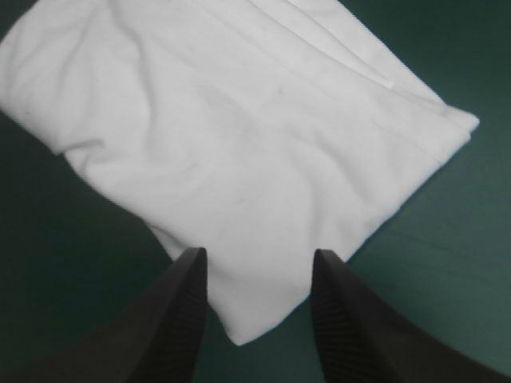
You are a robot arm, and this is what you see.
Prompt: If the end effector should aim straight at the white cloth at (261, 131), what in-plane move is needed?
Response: Right by 0.2cm; up by 1.9cm

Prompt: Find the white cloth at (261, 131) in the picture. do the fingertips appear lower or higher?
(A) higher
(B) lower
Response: B

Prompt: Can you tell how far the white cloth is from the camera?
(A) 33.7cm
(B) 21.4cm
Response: B

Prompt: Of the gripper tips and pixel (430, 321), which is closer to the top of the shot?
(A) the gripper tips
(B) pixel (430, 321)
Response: A

